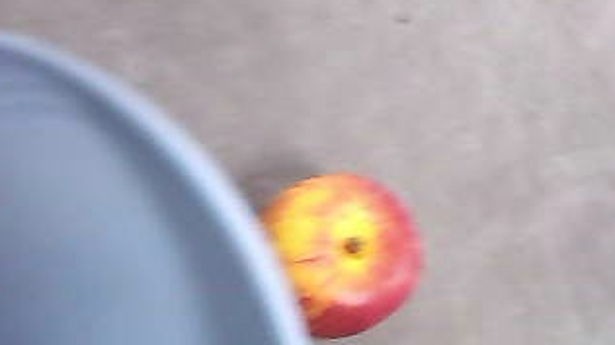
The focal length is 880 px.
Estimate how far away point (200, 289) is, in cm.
25.1
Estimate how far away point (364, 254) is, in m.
0.391
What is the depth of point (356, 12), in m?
0.534
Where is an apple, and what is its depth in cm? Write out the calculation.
Position in the image: (342, 232)
Edges: (318, 177), (380, 320)
Span in the image = √((380 - 318)² + (320 - 177)²) = 156 px
True span ≈ 7.1 cm
Depth = focal length × true span / span in the image = 880 × 7.1 / 156 = 40.1 cm
